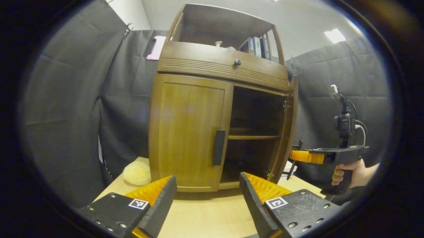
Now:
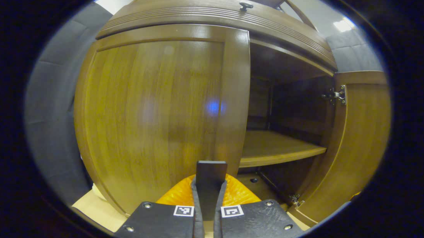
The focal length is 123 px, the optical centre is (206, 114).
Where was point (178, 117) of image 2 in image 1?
[208, 116]
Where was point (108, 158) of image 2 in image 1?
[172, 134]
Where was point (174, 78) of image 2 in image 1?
[207, 103]
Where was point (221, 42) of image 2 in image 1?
[223, 89]
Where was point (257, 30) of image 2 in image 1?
[240, 79]
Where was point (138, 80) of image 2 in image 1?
[193, 102]
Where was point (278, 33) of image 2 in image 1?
[250, 79]
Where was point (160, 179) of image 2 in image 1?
[198, 141]
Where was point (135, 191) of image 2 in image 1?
[182, 152]
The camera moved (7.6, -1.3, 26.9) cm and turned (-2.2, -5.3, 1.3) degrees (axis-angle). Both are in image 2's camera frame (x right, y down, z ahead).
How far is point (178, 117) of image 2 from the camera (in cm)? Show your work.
Same point in image 1: (208, 116)
Lens distortion: small
With the camera's turn undone = (208, 116) rotated by (2.2, 5.3, -1.3) degrees = (219, 111)
Disparity in x = 219 - 178 = 41 px
Pixels from centre = 219 - 206 = 13 px
Depth = (focal length * move right - pixels from centre * move ahead) / disparity = (123 * 7.6 - 13 * 26.9) / 41 = (934.8 - 349.7) / 41 = 585.1 / 41 = 14.3 cm
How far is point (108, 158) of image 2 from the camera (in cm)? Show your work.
Same point in image 1: (172, 134)
Lens distortion: too large to triangulate
Depth ≈ 13.0 cm
